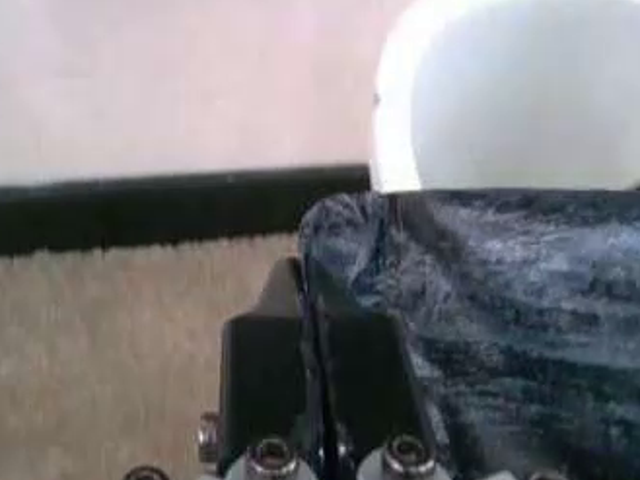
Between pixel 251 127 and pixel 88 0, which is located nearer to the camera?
pixel 88 0

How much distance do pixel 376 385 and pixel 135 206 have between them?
412mm

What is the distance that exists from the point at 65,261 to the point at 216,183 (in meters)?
0.128

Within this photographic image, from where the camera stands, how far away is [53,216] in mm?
460

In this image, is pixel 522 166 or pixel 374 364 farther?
pixel 522 166

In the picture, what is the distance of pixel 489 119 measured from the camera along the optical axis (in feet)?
0.915

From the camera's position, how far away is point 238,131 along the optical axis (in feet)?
1.616

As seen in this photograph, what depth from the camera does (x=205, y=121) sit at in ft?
1.565

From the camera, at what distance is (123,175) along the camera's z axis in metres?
0.473

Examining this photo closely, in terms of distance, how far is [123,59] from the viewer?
1.403ft

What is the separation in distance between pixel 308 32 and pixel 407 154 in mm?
305

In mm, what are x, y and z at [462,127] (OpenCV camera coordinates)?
(56, -34, 266)

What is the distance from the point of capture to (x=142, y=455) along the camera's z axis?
39.6 cm

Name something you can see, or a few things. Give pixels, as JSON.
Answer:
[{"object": "film", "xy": [596, 372]}]

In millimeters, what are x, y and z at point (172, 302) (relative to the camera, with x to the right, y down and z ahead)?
(-115, 36, 477)

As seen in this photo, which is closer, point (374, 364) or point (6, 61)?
point (374, 364)

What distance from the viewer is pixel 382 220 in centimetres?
15.5

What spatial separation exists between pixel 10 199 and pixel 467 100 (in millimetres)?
337
